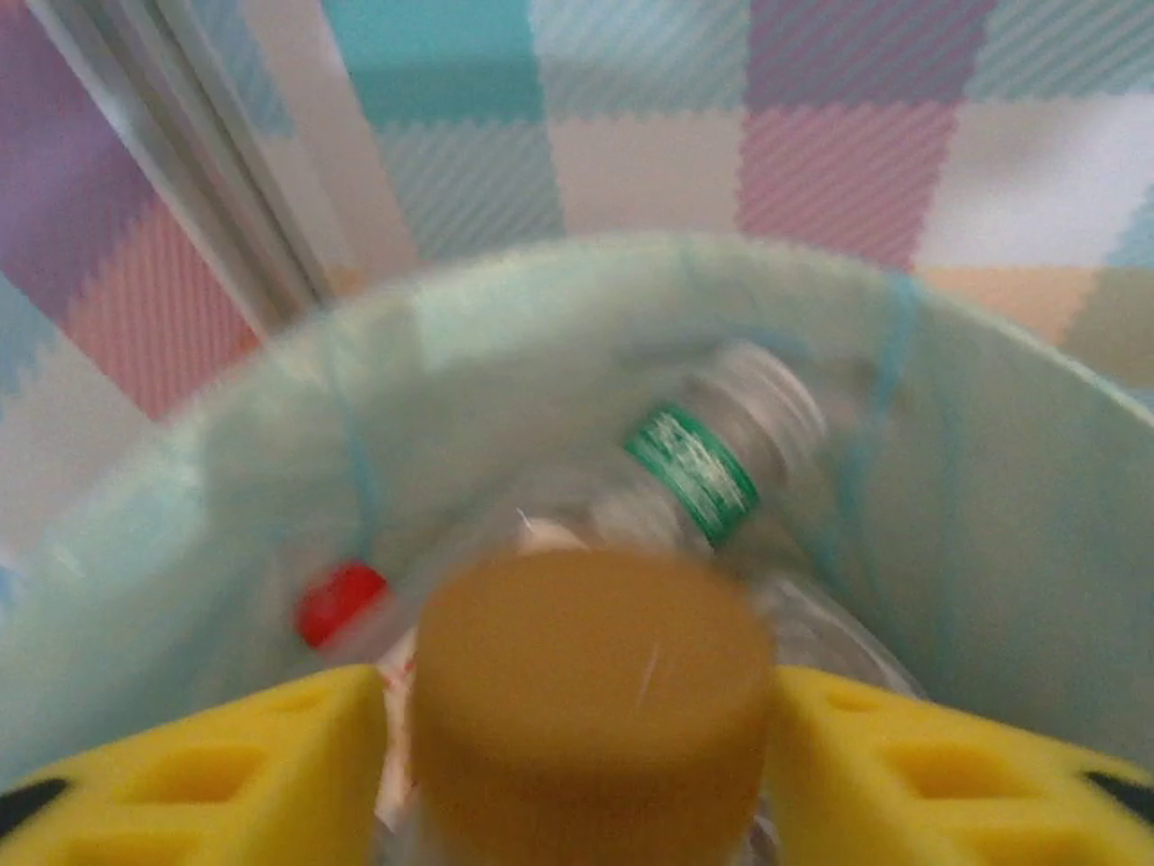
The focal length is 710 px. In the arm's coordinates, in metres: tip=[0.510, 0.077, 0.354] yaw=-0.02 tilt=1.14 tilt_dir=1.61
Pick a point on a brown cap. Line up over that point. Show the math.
Brown cap: at (586, 697)
Going straight down, the gripper lands at: (572, 703)
Error right in the image ≈ 0.003 m
Error up in the image ≈ -0.004 m
Image right, in the arm's axes = (cos(yaw), sin(yaw)) = (cos(-0.02), sin(-0.02)) = (1.000, -0.020)
Image up, in the arm's axes = (-sin(yaw), cos(yaw)) = (0.020, 1.000)
Move = error right × image right + error up × image up = 0.003 × (1.000, -0.020) + (-0.004) × (0.020, 1.000) = (0.003, -0.004) m
Goal = tip + move = (0.510, 0.077) + (0.003, -0.004) = (0.513, 0.073) m
Length of the move = √(0.003² + (-0.004)²) = 0.005 m
Lined up already (within 0.02 m)? 0.005 < 0.02, so yes
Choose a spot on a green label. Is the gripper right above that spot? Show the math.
Green label: at (696, 471)
Going straight down, the gripper lands at: (572, 703)
Error right in the image ≈ 0.028 m
Error up in the image ≈ 0.091 m
Image right, in the arm's axes = (cos(yaw), sin(yaw)) = (cos(-0.02), sin(-0.02)) = (1.000, -0.020)
Image up, in the arm's axes = (-sin(yaw), cos(yaw)) = (0.020, 1.000)
Move = error right × image right + error up × image up = 0.028 × (1.000, -0.020) + 0.091 × (0.020, 1.000) = (0.030, 0.090) m
Goal = tip + move = (0.510, 0.077) + (0.030, 0.090) = (0.540, 0.167) m
Length of the move = √(0.030² + 0.090²) = 0.095 m
Lined up (within 0.02 m)? 0.095 ≥ 0.02, so no
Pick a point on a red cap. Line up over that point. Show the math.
Red cap: at (339, 601)
Going straight down, the gripper lands at: (572, 703)
Error right in the image ≈ -0.084 m
Error up in the image ≈ 0.068 m
Image right, in the arm's axes = (cos(yaw), sin(yaw)) = (cos(-0.02), sin(-0.02)) = (1.000, -0.020)
Image up, in the arm's axes = (-sin(yaw), cos(yaw)) = (0.020, 1.000)
Move = error right × image right + error up × image up = -0.084 × (1.000, -0.020) + 0.068 × (0.020, 1.000) = (-0.083, 0.070) m
Goal = tip + move = (0.510, 0.077) + (-0.083, 0.070) = (0.427, 0.147) m
Length of the move = √((-0.083)² + 0.070²) = 0.109 m
Lined up already (within 0.02 m)? 0.109 ≥ 0.02, so no
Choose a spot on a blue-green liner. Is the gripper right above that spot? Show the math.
Blue-green liner: at (1010, 542)
Going straight down, the gripper lands at: (572, 703)
Error right in the image ≈ 0.100 m
Error up in the image ≈ 0.057 m
Image right, in the arm's axes = (cos(yaw), sin(yaw)) = (cos(-0.02), sin(-0.02)) = (1.000, -0.020)
Image up, in the arm's axes = (-sin(yaw), cos(yaw)) = (0.020, 1.000)
Move = error right × image right + error up × image up = 0.100 × (1.000, -0.020) + 0.057 × (0.020, 1.000) = (0.101, 0.055) m
Goal = tip + move = (0.510, 0.077) + (0.101, 0.055) = (0.611, 0.132) m
Length of the move = √(0.101² + 0.055²) = 0.115 m
Lined up (within 0.02 m)? 0.115 ≥ 0.02, so no
